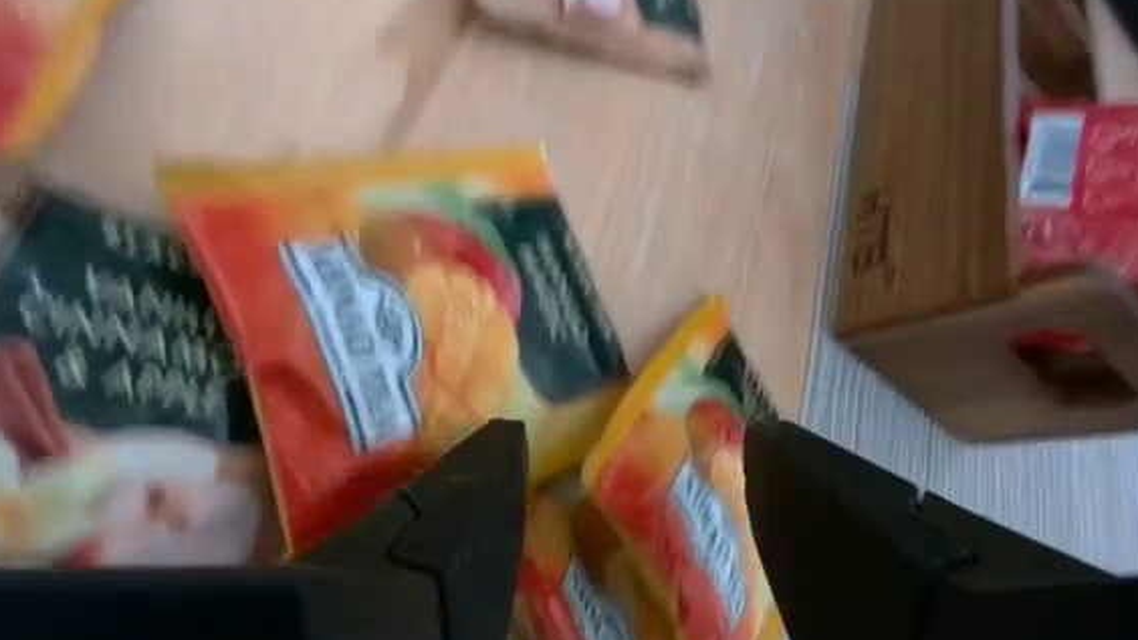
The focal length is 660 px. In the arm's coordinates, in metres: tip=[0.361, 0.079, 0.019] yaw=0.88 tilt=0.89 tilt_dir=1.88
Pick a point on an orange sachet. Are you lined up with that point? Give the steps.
Orange sachet: at (680, 491)
Spot straight below the gripper: (568, 451)
Gap right in the picture ≈ 0.022 m
Gap up in the picture ≈ -0.006 m
Picture right, in the arm's axes = (cos(yaw), sin(yaw)) = (cos(0.88), sin(0.88)) = (0.637, 0.771)
Picture up, in the arm's axes = (-sin(yaw), cos(yaw)) = (-0.771, 0.637)
Move = gap right * picture right + gap up * picture up = 0.022 * (0.637, 0.771) + (-0.006) * (-0.771, 0.637) = (0.019, 0.013) m
New position = tip + move = (0.361, 0.079) + (0.019, 0.013) = (0.380, 0.092) m
Distance to move = sqrt(0.019^2 + 0.013^2) = 0.023 m
Lined up (within 0.02 m)? 0.023 >= 0.02, so no
